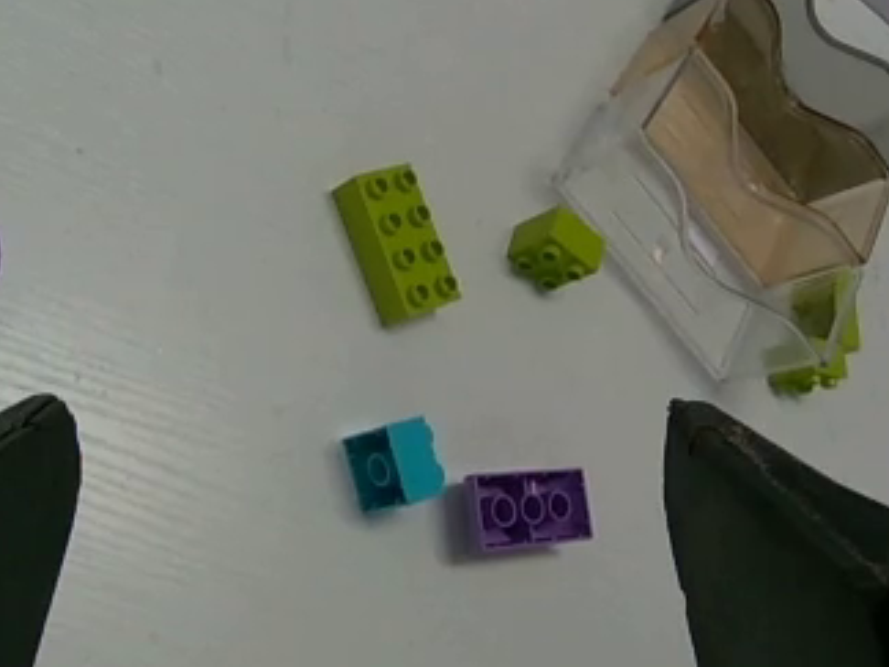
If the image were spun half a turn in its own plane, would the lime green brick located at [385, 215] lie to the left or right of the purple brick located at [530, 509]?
right
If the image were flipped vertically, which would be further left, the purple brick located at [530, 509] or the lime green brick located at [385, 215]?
the lime green brick
